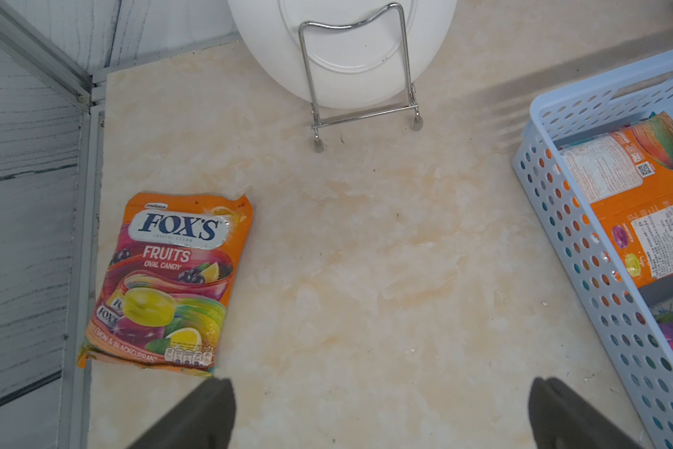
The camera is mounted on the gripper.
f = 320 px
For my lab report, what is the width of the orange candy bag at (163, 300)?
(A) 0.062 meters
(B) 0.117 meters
(B)
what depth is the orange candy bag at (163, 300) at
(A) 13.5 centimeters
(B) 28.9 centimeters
(B)
